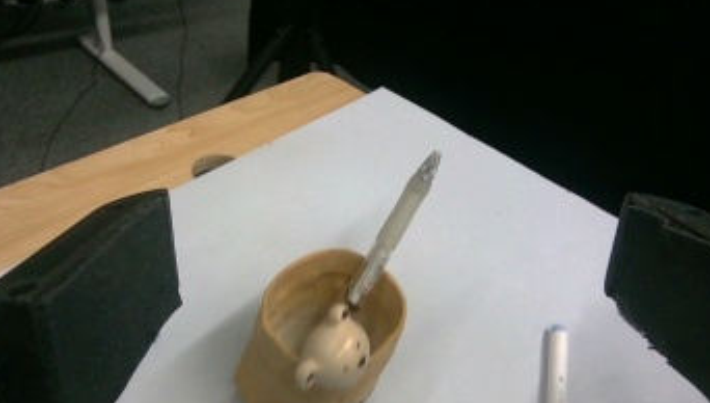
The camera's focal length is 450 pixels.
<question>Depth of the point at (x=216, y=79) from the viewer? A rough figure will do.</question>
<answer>167 cm</answer>
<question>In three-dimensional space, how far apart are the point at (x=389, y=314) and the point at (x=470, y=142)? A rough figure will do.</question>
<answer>32 cm</answer>
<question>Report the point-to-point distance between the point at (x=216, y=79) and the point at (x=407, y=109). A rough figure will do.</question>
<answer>132 cm</answer>
